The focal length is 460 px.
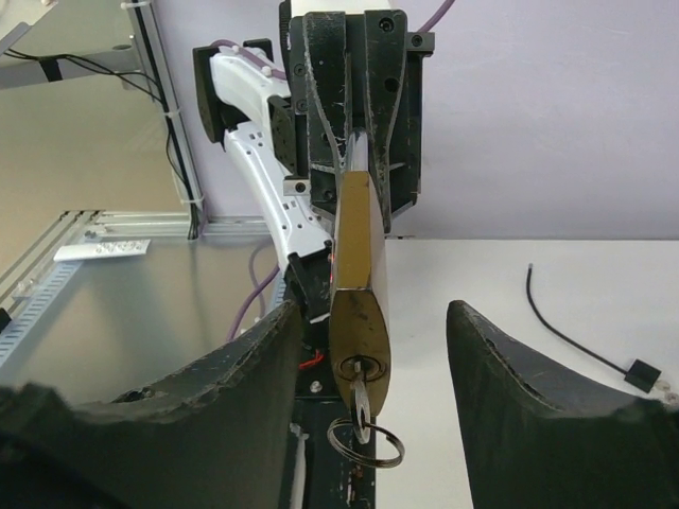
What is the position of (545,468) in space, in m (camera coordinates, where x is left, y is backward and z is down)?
(-0.027, -0.058, 0.028)

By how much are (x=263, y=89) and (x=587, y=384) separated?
425 mm

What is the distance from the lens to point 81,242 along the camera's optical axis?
33.35 inches

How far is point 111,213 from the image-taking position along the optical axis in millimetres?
924

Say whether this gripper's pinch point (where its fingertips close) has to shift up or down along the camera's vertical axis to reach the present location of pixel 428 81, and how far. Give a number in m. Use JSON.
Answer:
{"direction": "up", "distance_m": 0.293}

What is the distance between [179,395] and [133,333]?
64.9 centimetres

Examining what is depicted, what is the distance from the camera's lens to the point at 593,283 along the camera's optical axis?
27.21 inches

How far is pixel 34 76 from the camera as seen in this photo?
0.653 meters

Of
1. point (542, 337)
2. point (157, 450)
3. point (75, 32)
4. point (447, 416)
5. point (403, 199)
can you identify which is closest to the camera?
point (157, 450)

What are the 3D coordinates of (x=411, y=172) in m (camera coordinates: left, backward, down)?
(-0.039, -0.248, -0.045)

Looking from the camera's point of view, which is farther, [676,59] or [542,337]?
[676,59]

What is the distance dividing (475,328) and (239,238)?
2.493 ft

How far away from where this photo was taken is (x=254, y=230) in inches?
33.52

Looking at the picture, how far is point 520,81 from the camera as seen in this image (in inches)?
27.67

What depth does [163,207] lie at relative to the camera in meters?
0.978

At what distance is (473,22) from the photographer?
659mm

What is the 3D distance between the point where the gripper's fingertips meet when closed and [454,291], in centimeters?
57.6

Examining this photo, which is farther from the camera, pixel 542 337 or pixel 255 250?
pixel 255 250

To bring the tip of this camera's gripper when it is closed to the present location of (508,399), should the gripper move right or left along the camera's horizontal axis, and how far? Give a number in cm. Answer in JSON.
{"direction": "right", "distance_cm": 1.7}

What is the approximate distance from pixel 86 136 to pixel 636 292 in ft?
4.164

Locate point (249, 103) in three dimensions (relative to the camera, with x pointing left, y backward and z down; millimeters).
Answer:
(93, -486, -158)

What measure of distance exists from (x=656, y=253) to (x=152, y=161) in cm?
113.9

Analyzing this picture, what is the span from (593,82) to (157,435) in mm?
823

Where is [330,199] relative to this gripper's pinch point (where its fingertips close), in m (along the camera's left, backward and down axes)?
(0.015, -0.095, -0.047)

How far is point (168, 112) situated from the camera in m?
0.744

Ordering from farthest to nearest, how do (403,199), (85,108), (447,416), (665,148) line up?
(85,108) > (665,148) > (447,416) > (403,199)

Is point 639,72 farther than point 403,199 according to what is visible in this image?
Yes
